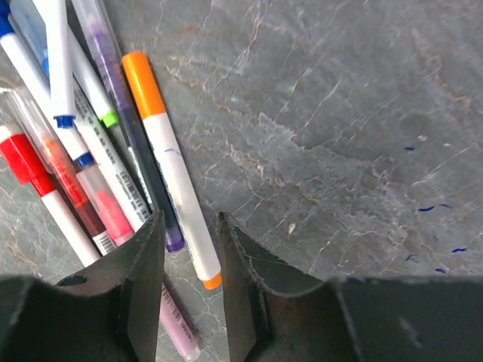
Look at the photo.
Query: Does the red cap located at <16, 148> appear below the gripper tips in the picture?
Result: no
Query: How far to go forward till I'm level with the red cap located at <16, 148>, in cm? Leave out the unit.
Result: 3.3
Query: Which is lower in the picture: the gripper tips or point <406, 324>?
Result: point <406, 324>
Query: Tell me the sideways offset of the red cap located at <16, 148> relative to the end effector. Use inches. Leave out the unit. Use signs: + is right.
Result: -3.5
